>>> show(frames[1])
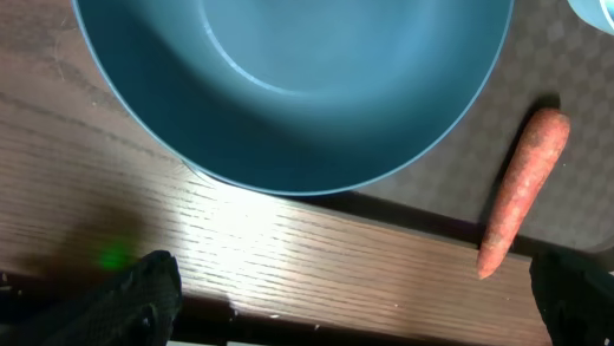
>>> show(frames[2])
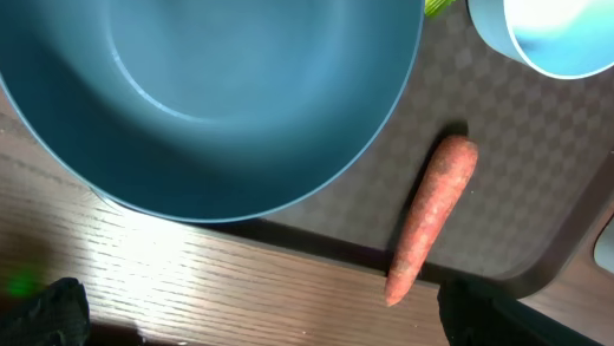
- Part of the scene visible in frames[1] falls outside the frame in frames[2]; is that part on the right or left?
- left
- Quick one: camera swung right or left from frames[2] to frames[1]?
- left
